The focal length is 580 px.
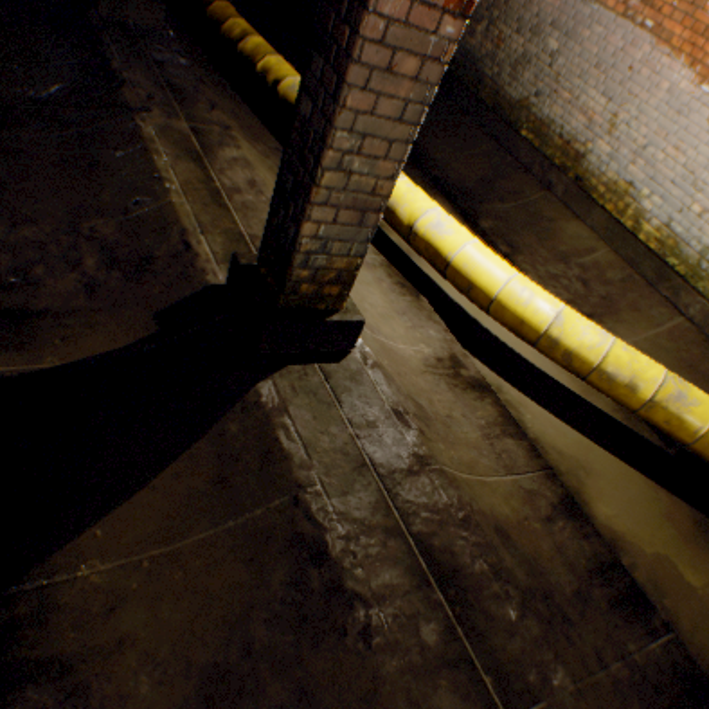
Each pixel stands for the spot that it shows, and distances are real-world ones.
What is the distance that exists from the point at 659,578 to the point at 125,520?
339cm

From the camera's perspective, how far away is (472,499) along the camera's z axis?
3.14m

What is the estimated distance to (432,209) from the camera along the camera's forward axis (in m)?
5.11

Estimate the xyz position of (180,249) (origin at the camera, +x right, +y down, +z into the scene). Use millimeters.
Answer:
(-1105, -649, 3887)

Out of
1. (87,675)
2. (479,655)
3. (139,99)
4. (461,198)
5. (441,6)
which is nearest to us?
(87,675)

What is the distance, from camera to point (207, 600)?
239 centimetres

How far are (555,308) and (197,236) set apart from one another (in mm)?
2703

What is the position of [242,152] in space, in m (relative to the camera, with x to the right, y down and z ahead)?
(-0.94, -1.68, 5.19)

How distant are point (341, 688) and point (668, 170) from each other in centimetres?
646

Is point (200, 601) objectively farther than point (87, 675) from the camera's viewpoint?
Yes

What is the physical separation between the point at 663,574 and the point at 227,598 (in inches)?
119

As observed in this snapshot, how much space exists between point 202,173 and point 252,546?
10.3 feet

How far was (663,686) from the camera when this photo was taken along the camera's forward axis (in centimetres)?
285

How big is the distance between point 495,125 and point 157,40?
4.52 metres

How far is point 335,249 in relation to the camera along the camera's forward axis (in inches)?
125

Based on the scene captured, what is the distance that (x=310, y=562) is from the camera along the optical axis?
8.05 ft

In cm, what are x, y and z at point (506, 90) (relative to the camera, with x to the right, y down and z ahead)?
(217, -366, 846)

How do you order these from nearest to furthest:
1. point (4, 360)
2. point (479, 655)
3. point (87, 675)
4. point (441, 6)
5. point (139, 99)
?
point (87, 675) < point (479, 655) < point (441, 6) < point (4, 360) < point (139, 99)

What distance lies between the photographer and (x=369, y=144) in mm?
2812

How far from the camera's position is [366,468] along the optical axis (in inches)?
115

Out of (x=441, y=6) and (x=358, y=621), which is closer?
(x=358, y=621)

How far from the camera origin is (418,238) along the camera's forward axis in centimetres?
509

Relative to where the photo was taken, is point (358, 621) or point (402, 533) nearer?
point (358, 621)
